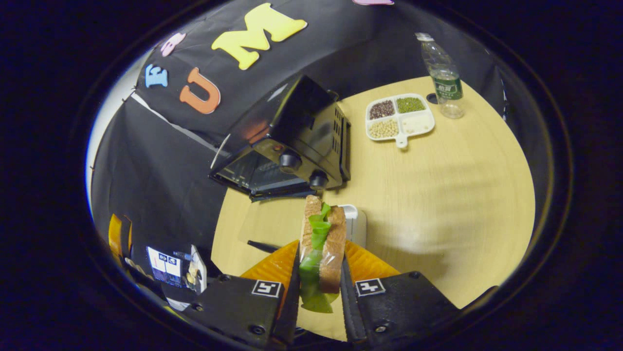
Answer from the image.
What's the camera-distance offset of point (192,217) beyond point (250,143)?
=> 71.6 centimetres
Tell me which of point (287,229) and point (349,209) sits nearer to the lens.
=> point (349,209)
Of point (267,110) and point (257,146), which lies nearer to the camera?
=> point (257,146)
